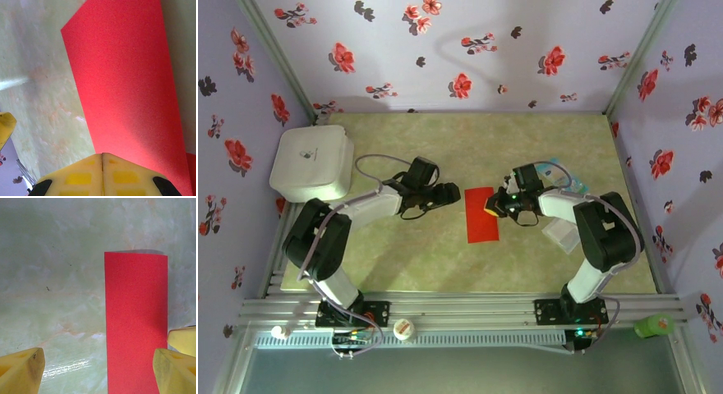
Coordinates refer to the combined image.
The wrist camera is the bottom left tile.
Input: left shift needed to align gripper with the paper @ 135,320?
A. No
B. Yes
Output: A. No
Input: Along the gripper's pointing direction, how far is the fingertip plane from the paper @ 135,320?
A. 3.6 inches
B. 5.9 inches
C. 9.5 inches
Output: A. 3.6 inches
